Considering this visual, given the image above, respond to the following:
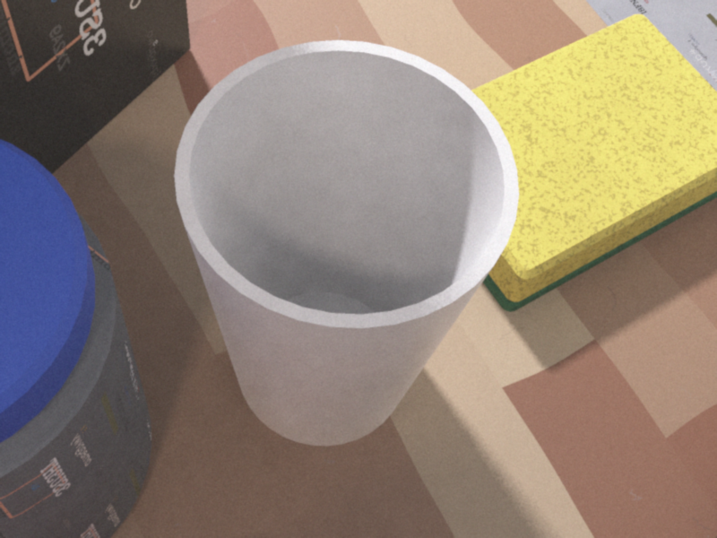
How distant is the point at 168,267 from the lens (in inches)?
12.25

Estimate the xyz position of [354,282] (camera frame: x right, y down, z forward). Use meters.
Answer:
(-0.001, 0.004, 0.300)

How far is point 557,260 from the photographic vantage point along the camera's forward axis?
0.297m

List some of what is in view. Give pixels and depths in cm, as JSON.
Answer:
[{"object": "cup", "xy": [341, 225], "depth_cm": 28.0}]

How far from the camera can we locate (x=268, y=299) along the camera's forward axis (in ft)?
0.640

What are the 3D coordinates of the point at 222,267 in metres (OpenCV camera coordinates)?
(-0.027, 0.000, 0.198)

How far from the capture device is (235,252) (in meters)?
0.260

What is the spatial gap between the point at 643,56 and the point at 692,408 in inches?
4.68

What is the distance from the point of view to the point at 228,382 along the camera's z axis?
29.5cm

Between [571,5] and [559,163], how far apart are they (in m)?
0.096

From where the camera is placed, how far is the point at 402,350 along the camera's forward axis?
8.45 inches

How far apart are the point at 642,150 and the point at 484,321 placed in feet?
0.244

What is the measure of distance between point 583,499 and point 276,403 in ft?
0.315

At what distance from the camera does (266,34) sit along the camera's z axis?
14.17 inches

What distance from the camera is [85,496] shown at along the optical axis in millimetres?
229

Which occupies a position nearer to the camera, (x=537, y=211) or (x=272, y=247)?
(x=272, y=247)

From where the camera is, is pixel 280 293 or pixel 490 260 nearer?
pixel 490 260

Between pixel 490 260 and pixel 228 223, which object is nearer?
pixel 490 260
